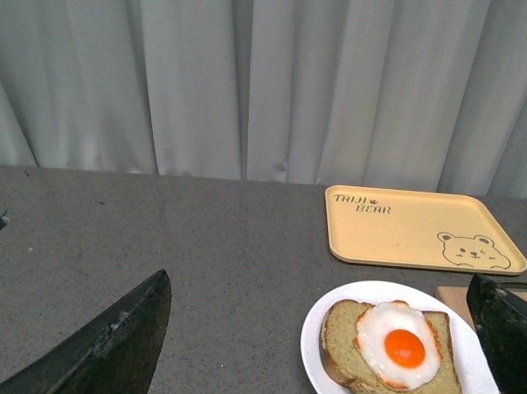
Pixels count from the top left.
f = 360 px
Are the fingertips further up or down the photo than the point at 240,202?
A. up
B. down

B

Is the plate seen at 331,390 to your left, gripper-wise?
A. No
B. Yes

A

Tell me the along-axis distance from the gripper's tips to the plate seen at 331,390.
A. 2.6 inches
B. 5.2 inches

B

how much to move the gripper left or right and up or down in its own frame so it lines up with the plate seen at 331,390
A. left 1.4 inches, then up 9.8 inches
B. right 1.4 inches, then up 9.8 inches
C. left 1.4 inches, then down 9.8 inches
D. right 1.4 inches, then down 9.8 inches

D

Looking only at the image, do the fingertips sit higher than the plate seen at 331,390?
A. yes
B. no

A

